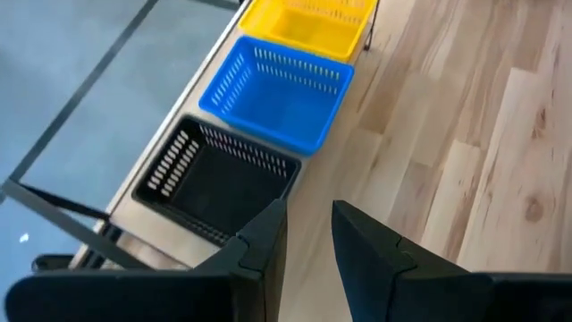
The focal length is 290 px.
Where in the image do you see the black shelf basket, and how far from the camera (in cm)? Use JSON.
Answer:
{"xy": [214, 183], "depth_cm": 38.5}

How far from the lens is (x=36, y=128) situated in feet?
4.621

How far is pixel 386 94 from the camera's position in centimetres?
43.3

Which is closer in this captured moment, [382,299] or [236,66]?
[382,299]

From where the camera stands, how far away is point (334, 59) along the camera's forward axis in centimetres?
35.7

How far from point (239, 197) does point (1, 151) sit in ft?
5.451

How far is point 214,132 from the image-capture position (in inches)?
13.75

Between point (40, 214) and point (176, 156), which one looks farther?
point (176, 156)

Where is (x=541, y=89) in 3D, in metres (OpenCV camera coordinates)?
(0.359, -0.105, 0.406)

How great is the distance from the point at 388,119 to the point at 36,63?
1.965 meters

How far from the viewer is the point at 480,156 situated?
38.4cm

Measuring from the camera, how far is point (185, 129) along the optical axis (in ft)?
1.153

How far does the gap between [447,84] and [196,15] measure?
150.7cm

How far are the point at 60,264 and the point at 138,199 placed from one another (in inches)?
7.29

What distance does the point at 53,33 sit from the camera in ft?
5.373

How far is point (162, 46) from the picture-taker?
1.502 meters

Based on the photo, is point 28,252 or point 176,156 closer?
point 176,156

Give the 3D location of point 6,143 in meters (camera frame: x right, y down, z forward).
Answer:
(-1.371, -0.101, 1.397)
